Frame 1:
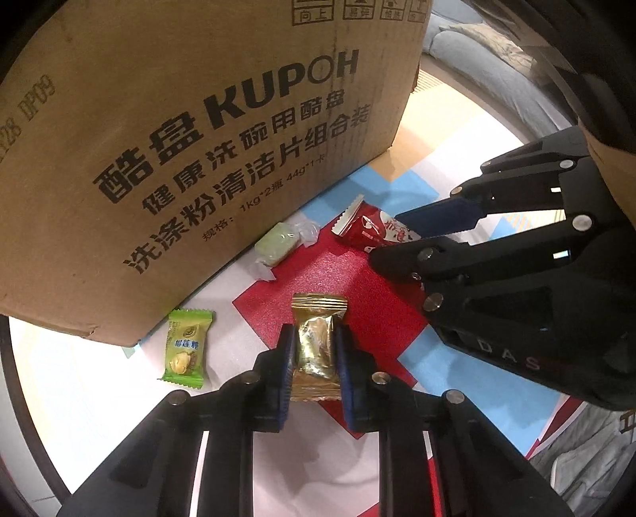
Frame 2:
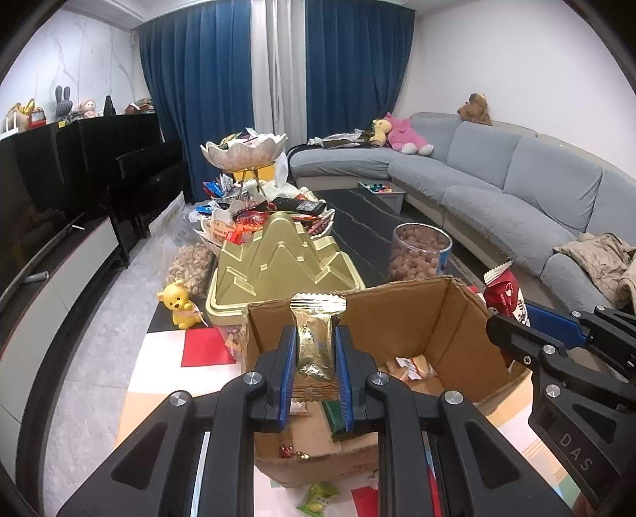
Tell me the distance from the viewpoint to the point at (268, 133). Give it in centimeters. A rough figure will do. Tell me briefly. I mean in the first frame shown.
Looks like 8 cm.
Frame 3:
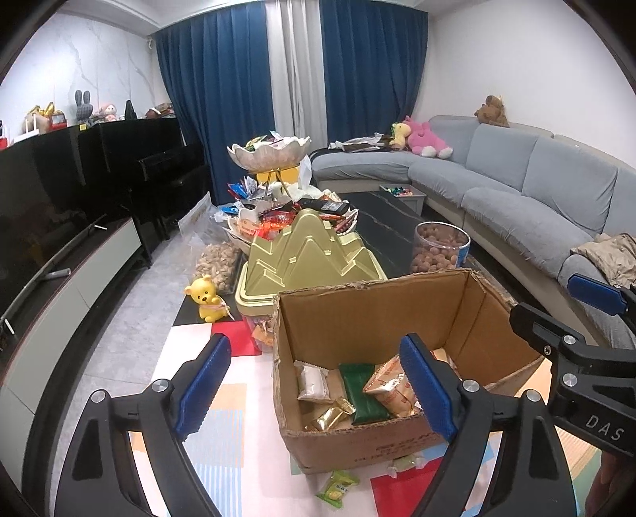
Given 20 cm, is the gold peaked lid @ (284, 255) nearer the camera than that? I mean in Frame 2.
No
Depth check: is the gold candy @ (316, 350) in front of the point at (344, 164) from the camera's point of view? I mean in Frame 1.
Yes
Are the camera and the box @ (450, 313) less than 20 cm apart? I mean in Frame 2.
No
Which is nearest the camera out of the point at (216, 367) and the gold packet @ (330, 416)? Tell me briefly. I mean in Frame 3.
Should be the point at (216, 367).
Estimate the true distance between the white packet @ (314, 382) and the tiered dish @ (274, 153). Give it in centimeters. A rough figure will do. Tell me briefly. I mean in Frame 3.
Best guess: 42 cm.
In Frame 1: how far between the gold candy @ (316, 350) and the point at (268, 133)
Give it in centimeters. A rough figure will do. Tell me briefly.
approx 10 cm
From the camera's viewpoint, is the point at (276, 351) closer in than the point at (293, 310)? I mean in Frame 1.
Yes
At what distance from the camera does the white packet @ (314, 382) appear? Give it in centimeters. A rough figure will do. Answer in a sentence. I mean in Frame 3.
It's about 27 cm away.
